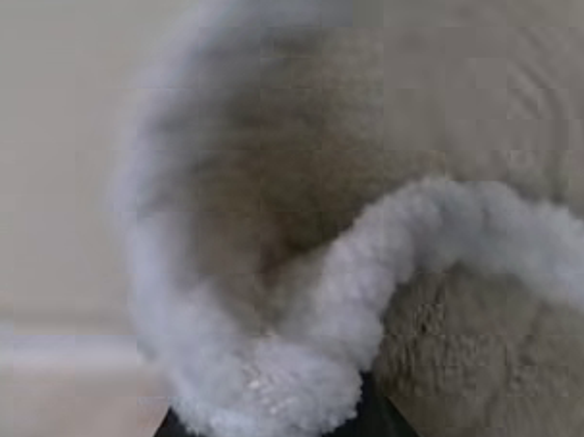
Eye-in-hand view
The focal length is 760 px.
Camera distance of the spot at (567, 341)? Around 3.4 in.
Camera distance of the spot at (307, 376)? Around 2.7 in.
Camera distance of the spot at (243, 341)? Around 2.8 in.
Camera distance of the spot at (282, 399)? Around 2.6 in.
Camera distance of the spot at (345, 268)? Around 3.1 in.
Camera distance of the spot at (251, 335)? Around 2.8 in.
